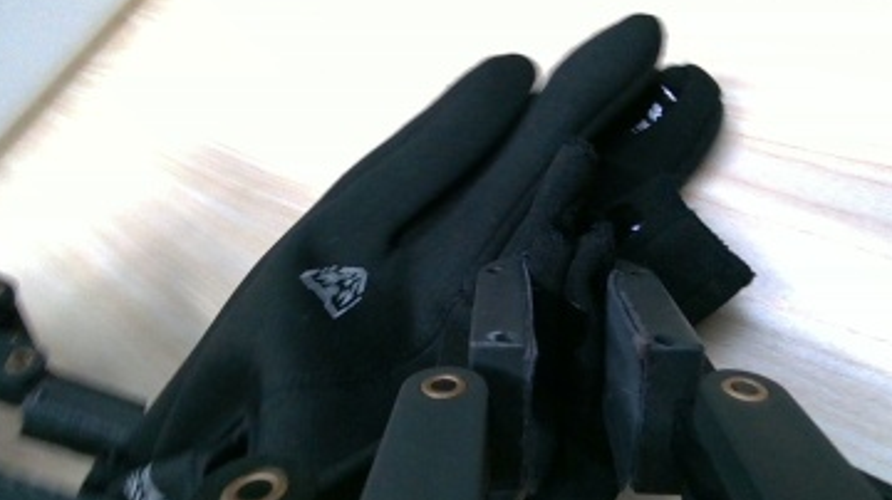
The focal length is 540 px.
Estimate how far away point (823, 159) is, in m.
0.134
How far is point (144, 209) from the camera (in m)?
0.240
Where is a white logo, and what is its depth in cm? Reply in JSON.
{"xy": [338, 280], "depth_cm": 13.9}
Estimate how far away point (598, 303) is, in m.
0.096
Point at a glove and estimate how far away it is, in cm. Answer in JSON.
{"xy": [345, 313], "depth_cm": 13.1}
